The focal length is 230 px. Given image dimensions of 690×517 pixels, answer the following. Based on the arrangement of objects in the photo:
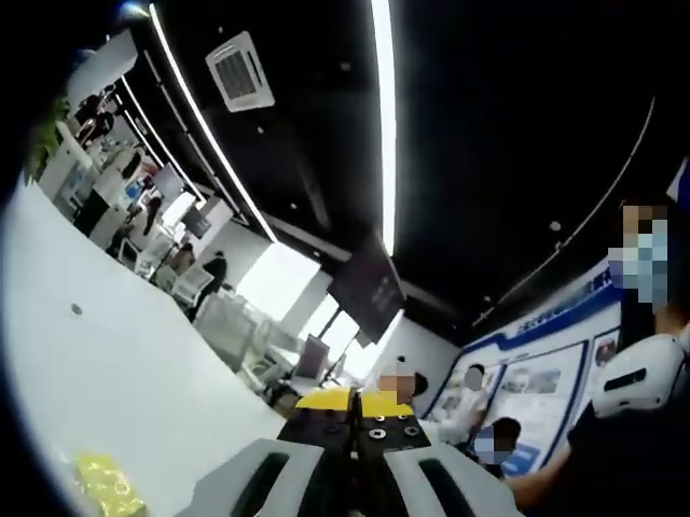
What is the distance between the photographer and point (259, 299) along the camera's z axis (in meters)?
5.104

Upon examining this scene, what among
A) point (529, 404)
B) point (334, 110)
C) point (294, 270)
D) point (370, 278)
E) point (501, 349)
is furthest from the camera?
point (294, 270)

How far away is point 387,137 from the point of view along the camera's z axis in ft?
4.883

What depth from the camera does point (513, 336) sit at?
233.7 centimetres

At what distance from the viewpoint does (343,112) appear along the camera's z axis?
175.6 centimetres

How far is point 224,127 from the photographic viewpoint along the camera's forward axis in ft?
8.397

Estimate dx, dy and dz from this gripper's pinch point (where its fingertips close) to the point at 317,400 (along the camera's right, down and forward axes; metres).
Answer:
(-0.014, 0.000, -0.037)

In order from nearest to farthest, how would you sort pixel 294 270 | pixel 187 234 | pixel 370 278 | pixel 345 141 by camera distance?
pixel 370 278
pixel 345 141
pixel 187 234
pixel 294 270

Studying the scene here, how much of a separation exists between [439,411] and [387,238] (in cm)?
286.5

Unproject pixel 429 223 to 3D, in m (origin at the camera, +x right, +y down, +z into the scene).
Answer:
(0.879, -0.700, 2.592)

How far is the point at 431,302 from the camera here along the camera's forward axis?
3.922 m

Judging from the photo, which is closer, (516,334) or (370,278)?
(370,278)

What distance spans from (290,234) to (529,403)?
5009 mm

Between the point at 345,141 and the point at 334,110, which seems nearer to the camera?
the point at 334,110

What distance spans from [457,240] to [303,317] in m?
3.709

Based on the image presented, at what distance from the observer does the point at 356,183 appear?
8.684 ft

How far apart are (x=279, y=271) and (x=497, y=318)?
4.825m

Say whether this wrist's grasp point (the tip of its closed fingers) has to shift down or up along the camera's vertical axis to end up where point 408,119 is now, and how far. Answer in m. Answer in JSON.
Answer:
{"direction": "up", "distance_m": 1.453}

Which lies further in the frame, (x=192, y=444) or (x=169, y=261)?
(x=169, y=261)

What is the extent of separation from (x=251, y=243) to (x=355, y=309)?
5557mm

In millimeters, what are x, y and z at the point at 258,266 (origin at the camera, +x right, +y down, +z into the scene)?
(-2503, -382, 5430)

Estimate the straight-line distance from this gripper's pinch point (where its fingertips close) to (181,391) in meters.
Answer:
0.569

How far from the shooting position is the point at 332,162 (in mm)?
2483

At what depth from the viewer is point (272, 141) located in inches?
99.09

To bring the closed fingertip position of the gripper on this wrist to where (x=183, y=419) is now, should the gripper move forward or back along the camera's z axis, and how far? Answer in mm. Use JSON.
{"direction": "forward", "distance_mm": 190}

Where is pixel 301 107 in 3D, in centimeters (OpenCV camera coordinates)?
(-58.5, -184.6, 184.0)

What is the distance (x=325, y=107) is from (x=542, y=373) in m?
3.180
